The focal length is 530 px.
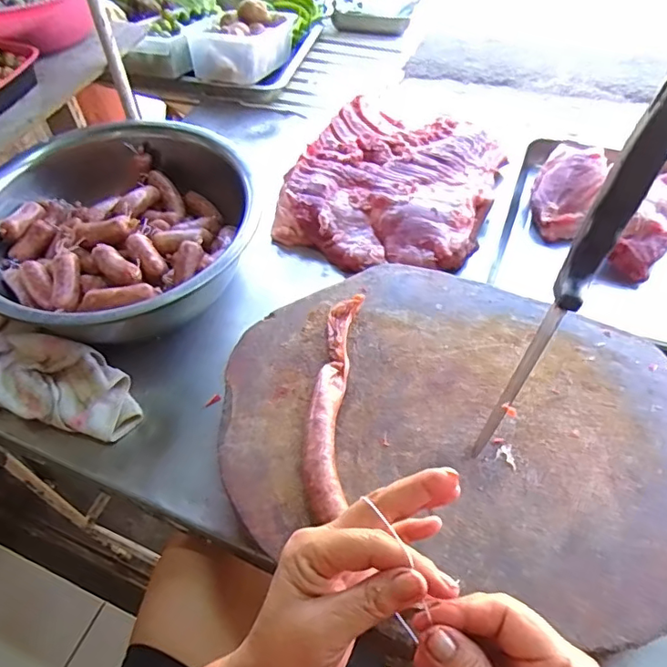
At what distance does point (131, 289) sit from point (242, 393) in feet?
0.640

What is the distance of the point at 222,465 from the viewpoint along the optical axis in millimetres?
471

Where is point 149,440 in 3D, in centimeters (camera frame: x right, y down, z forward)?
(-21.5, 12.6, 60.4)

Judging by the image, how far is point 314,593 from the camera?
0.266 meters

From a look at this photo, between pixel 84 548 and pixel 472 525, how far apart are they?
1073 millimetres

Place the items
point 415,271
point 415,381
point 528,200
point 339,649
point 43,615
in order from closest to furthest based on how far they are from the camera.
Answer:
point 339,649 < point 415,381 < point 415,271 < point 528,200 < point 43,615

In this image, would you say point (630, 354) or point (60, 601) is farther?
point (60, 601)

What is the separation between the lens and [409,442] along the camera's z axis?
1.623ft

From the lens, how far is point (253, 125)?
101.2 cm

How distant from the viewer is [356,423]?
50.7 cm

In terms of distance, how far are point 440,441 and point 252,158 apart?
680mm

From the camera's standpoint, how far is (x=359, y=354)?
55.7cm

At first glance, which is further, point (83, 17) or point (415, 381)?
point (83, 17)

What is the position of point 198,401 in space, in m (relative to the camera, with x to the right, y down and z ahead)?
(-0.166, 0.084, 0.638)

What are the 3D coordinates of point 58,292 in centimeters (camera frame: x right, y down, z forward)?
(-32.6, -4.8, 62.0)

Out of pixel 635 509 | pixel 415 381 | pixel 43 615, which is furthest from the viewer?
pixel 43 615

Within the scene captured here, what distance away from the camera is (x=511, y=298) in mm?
603

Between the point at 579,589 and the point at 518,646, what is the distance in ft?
0.647

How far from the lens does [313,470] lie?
1.456ft

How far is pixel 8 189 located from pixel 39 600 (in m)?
0.921

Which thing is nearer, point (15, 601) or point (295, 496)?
point (295, 496)

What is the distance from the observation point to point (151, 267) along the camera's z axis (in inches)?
25.11

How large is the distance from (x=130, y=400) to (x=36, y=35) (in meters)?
0.618
